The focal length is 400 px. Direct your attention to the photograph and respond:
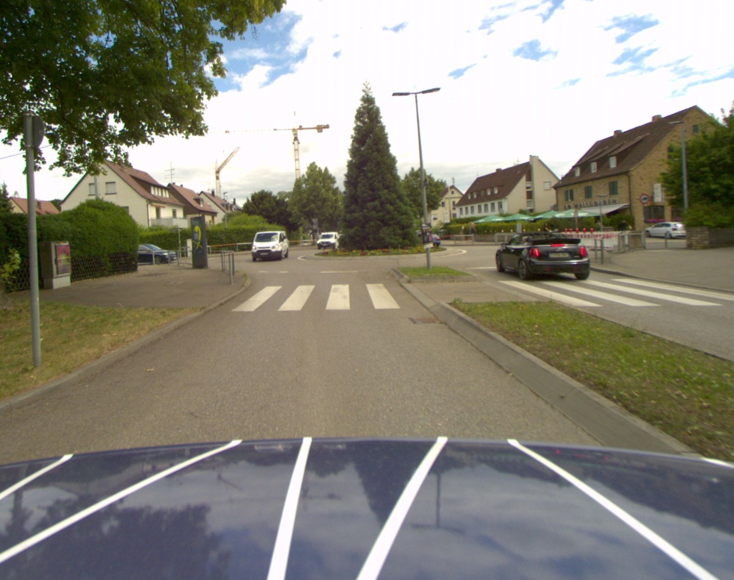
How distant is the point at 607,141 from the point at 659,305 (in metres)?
53.4

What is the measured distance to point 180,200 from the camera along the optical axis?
4921cm

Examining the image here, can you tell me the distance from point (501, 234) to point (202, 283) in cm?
3385

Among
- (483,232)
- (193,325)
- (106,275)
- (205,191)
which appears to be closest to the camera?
(193,325)

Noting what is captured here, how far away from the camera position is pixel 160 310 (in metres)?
8.55

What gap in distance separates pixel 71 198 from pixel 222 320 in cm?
4299

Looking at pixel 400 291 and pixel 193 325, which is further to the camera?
pixel 400 291

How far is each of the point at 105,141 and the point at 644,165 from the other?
46782 mm

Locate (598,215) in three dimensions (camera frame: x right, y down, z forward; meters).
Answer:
(22.60, -7.77, 43.49)

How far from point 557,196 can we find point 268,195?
43968 millimetres

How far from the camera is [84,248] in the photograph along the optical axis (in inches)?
512

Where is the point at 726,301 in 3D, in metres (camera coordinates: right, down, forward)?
(7.20, 0.13, 9.52)

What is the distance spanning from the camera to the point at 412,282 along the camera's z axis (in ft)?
40.4

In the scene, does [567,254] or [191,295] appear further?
[567,254]

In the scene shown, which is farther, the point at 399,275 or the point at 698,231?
the point at 698,231

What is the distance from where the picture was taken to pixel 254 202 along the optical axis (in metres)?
52.1

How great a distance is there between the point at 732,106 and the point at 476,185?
61.6m

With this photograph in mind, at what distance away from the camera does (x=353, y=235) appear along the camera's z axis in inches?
1074

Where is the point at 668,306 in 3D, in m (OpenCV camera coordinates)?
(5.79, 0.23, 9.00)

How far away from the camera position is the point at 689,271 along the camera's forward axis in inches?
534

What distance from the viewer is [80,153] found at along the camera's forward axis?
34.2ft

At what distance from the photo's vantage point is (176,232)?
34.7 meters

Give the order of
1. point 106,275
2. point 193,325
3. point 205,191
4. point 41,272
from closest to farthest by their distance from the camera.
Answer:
1. point 193,325
2. point 41,272
3. point 106,275
4. point 205,191
